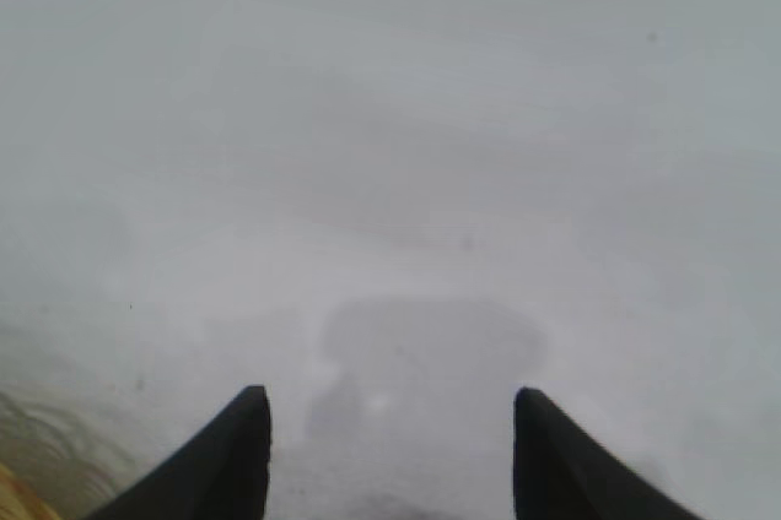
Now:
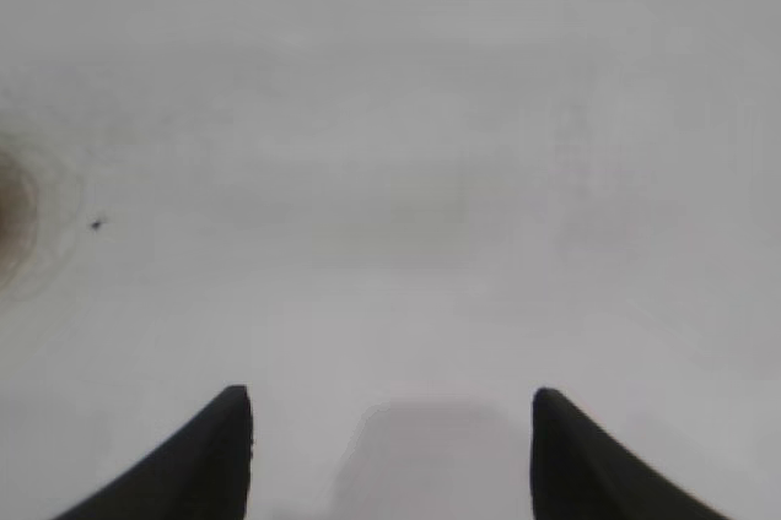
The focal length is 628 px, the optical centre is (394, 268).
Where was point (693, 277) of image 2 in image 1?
out of view
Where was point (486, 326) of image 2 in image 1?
out of view
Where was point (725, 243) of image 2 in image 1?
out of view
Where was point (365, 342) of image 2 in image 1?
out of view
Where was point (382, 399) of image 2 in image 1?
out of view
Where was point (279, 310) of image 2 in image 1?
out of view
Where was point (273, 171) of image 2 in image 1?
out of view
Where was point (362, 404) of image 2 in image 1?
out of view
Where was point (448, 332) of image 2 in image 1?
out of view
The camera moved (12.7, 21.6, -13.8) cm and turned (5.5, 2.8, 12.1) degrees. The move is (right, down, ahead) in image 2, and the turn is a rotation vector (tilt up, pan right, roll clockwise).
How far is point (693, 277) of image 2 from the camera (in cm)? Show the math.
In image 1: out of view, so can't triangulate
Estimated depth ~ 33.3 cm
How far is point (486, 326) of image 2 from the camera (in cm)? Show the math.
In image 1: out of view, so can't triangulate
Estimated depth ~ 33.3 cm
